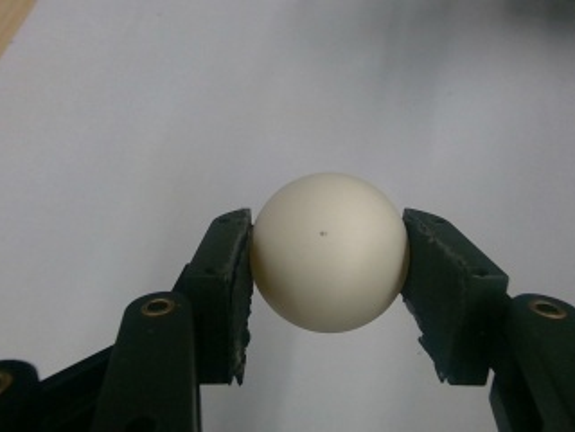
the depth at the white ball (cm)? 7 centimeters
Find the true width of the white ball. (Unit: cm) 3 centimeters
